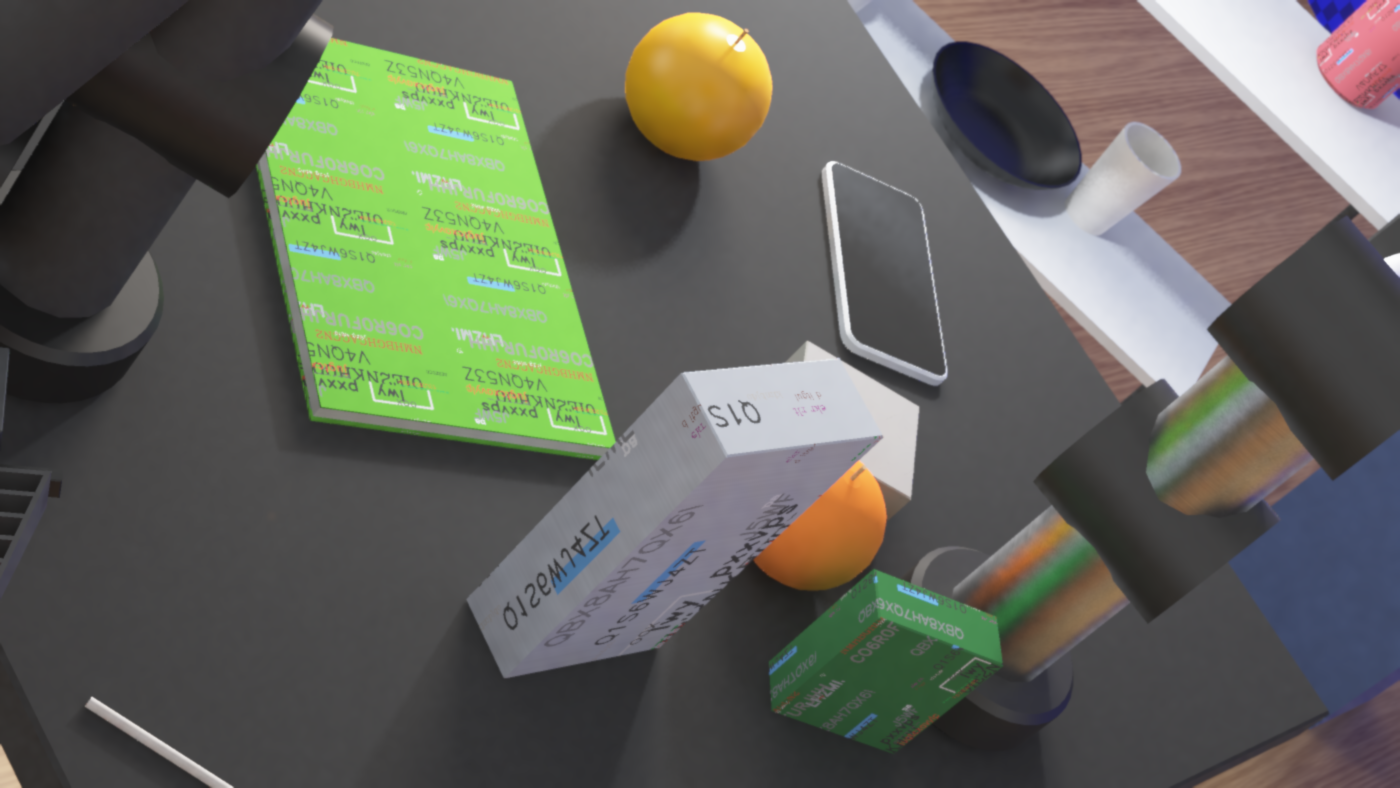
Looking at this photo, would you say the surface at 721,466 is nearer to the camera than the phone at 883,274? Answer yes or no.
yes
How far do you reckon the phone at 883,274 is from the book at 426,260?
roughly 0.32 metres
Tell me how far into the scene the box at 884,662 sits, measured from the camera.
roughly 1.15 metres
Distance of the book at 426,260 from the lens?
roughly 1.21 metres
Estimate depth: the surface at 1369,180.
roughly 2.07 metres
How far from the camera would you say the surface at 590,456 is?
roughly 1.21 metres
